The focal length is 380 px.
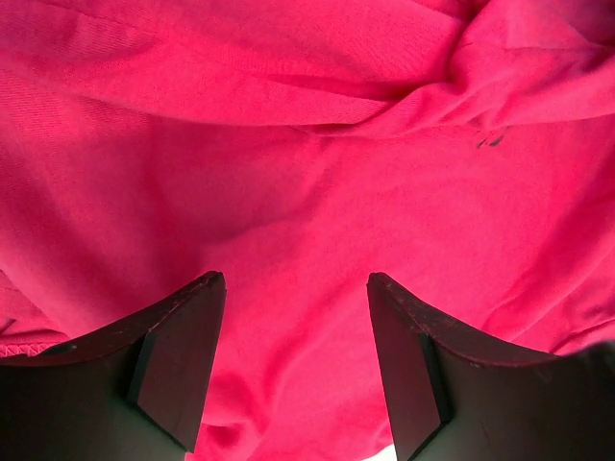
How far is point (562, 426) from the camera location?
41 millimetres

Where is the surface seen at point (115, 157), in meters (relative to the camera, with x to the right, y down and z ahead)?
(-0.067, -0.027, 0.128)

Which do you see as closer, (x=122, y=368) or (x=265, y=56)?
(x=122, y=368)

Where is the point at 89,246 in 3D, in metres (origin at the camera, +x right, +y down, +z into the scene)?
(-0.076, 0.004, 0.128)

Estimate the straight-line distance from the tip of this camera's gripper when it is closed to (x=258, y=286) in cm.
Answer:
3.2

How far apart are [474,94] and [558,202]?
0.121 m

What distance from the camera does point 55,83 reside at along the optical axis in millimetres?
107

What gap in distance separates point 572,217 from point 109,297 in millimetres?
248

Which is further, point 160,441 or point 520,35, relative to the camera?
point 520,35

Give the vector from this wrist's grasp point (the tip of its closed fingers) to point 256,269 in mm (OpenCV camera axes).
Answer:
(-19, -1, 20)

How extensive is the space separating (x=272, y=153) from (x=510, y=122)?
0.102 metres

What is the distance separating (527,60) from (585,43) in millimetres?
38

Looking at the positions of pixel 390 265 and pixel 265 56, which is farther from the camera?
pixel 390 265

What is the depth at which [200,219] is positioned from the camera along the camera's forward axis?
0.150m

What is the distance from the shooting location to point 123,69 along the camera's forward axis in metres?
0.110

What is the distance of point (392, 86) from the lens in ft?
0.472

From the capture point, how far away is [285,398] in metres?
0.221

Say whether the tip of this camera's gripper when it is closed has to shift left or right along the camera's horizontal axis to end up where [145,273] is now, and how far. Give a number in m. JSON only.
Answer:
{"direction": "left", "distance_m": 0.057}

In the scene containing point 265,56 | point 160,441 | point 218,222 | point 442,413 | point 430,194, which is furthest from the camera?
point 430,194

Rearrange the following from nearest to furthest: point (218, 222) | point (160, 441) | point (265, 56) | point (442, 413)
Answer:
point (442, 413), point (160, 441), point (265, 56), point (218, 222)

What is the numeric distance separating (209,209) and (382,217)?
0.083 m

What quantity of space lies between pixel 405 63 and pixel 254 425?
0.192 m

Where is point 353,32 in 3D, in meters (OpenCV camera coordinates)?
(0.015, -0.071, 0.129)

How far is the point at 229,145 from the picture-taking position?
14.1 cm

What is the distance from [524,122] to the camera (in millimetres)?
161

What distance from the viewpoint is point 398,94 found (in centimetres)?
14.6

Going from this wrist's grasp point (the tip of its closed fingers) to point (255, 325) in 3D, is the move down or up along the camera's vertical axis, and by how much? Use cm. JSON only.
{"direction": "down", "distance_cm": 2.8}
